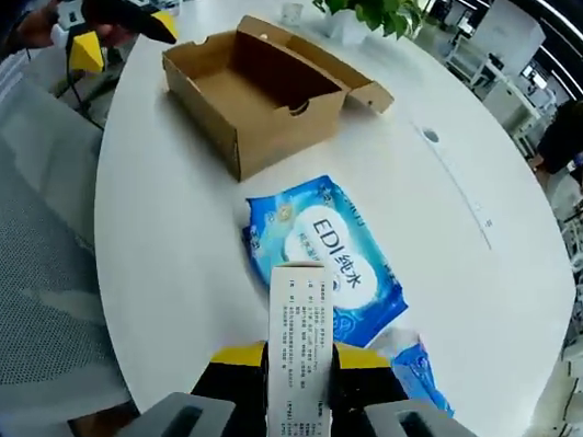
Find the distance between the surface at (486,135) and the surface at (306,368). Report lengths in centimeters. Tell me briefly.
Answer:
They're about 77.2 cm apart.
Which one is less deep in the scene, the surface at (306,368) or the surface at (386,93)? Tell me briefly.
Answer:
The surface at (306,368), it seems.
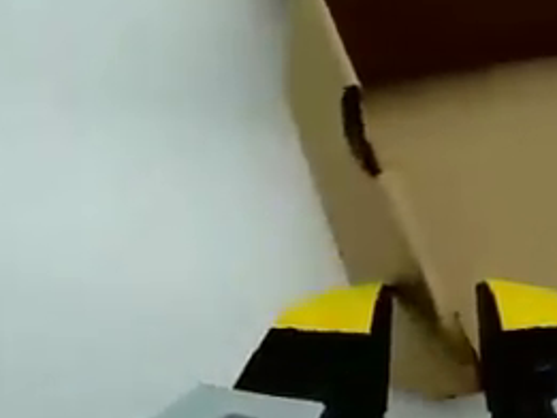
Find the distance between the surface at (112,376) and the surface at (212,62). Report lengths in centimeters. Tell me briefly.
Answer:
They're about 16.6 cm apart.
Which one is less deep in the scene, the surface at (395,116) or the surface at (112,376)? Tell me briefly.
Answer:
The surface at (112,376), it seems.
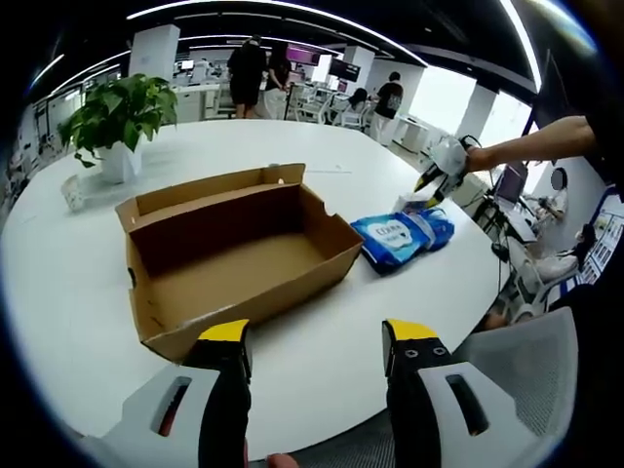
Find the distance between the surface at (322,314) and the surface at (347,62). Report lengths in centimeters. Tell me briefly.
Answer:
They're about 422.0 cm apart.
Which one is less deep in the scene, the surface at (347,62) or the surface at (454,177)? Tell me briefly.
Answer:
The surface at (454,177), it seems.
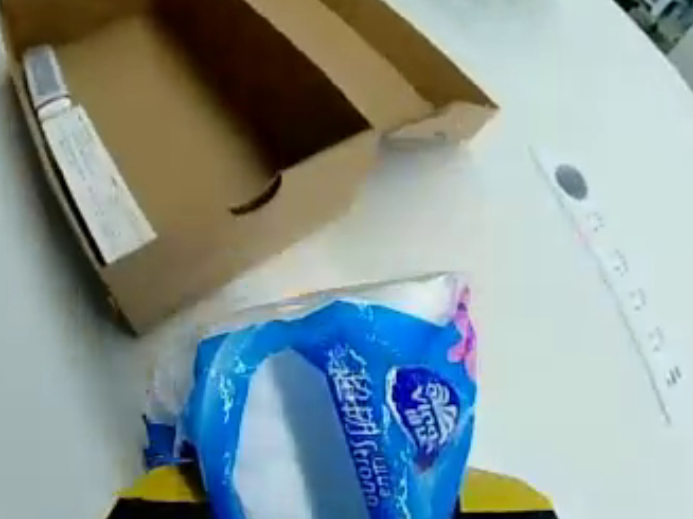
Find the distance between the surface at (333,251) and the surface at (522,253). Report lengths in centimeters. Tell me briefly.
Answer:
They're about 15.3 cm apart.
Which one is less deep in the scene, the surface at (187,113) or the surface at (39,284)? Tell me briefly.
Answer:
The surface at (39,284), it seems.
